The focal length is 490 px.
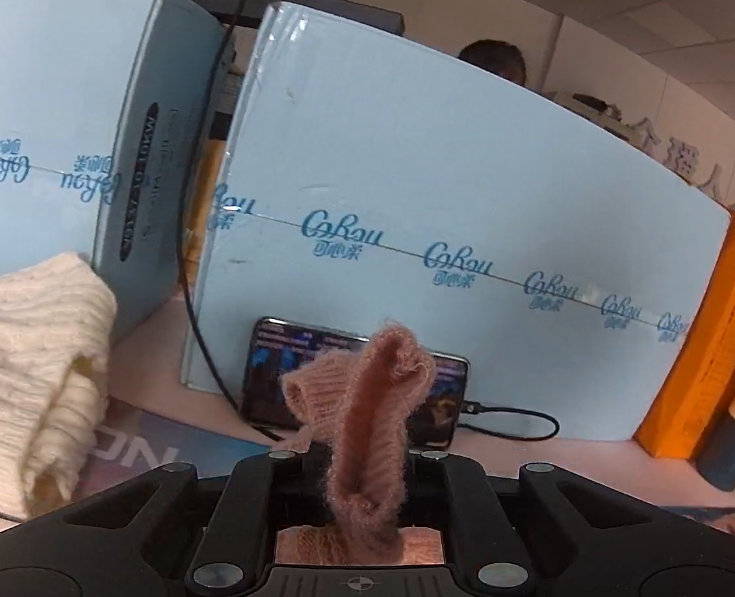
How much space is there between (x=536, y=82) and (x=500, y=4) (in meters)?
0.750

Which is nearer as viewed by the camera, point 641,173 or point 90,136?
point 90,136

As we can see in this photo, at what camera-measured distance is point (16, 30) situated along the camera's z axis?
0.770 ft

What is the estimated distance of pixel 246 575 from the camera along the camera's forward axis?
0.059 m

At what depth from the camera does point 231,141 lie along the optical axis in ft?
0.913

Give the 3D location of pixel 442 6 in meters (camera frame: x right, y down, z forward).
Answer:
(0.618, -2.422, 3.459)

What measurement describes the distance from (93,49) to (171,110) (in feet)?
0.278

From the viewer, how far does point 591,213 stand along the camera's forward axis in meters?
0.348

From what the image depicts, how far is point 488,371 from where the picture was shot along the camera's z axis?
1.228 feet

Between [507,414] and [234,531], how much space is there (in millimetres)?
357

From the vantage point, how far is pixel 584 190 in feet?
1.116

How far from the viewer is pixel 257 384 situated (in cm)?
31.5

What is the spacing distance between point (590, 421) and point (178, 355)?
1.262 ft

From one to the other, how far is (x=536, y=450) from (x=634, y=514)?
0.355m

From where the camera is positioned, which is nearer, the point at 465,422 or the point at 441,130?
the point at 441,130

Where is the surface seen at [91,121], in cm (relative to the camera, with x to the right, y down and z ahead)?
(-17.5, -11.4, 25.8)

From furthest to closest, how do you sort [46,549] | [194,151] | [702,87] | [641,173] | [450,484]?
[702,87] > [194,151] > [641,173] > [450,484] > [46,549]

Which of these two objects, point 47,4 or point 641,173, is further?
point 641,173

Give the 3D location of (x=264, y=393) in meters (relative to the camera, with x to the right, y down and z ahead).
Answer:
(-0.069, 0.064, 0.316)

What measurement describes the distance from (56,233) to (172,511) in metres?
0.284

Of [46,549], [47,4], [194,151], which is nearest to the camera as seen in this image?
[46,549]

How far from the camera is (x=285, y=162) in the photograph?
11.37 inches

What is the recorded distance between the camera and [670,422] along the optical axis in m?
0.435
